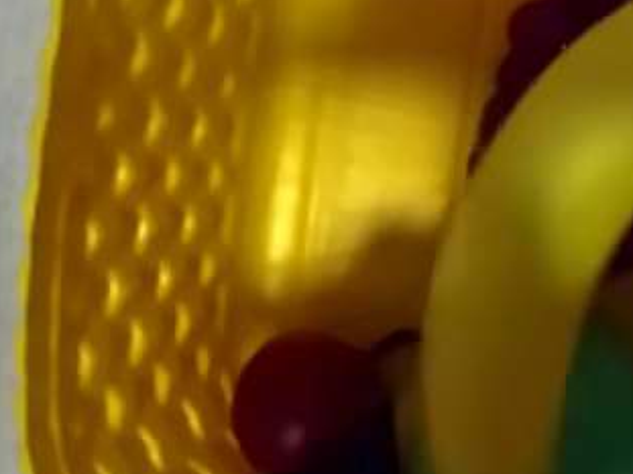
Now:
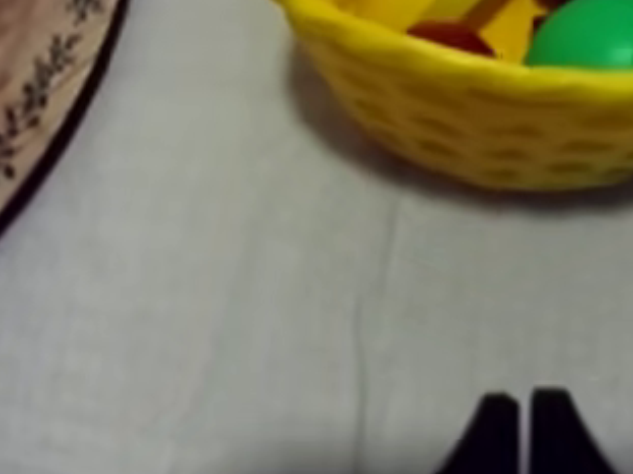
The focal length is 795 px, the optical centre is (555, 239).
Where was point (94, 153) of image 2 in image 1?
[2, 425]
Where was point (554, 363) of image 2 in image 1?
out of view
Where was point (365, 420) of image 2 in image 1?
out of view
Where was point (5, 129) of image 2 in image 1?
out of view
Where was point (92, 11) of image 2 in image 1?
out of view
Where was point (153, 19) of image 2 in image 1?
[14, 251]
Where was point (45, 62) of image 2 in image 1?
out of view
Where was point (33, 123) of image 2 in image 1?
out of view
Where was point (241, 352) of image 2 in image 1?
out of view
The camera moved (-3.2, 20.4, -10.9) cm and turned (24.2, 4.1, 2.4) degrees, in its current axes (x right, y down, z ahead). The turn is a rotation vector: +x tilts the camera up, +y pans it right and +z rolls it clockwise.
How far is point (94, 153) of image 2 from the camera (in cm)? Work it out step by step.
In image 1: (2, 425)
Lens distortion: too large to triangulate
Depth ≈ 28.3 cm
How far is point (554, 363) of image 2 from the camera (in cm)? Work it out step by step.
In image 1: out of view, so can't triangulate
Depth ≈ 28.5 cm
